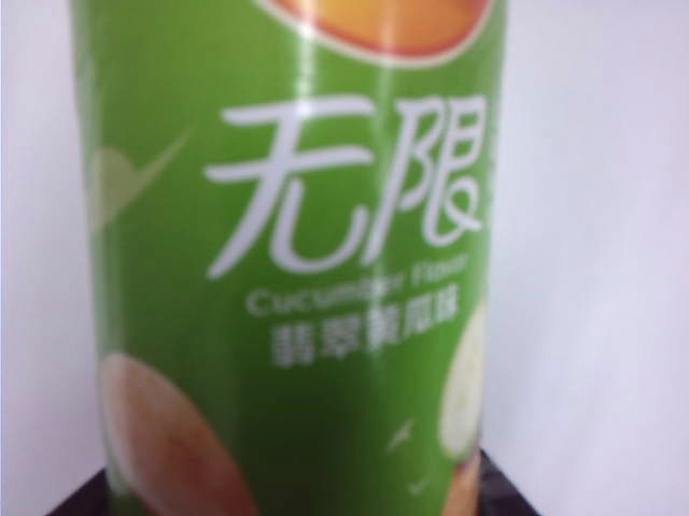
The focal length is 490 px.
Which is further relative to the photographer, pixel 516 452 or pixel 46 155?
pixel 516 452

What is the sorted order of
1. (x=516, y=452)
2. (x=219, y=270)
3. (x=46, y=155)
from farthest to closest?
1. (x=516, y=452)
2. (x=46, y=155)
3. (x=219, y=270)

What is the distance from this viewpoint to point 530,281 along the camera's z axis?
0.425 ft

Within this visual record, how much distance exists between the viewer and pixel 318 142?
6.0cm

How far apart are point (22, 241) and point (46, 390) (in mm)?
37

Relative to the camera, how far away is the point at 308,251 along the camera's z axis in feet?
0.203

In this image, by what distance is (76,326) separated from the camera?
0.120 meters

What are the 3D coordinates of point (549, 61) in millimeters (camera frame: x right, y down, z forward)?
(49, -49, 122)

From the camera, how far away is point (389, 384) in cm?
6.7

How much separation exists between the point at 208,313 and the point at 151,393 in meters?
0.015

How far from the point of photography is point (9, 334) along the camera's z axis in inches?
4.66

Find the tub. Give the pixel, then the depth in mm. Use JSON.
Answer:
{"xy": [292, 215], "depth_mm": 61}

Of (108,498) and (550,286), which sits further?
(550,286)

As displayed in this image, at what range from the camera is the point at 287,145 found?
59 mm

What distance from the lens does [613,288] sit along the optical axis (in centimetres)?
13.2

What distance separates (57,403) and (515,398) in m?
0.118

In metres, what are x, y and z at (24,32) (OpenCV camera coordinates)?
(-0.074, -0.051, 0.109)

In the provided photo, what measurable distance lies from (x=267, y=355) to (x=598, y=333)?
0.348 feet
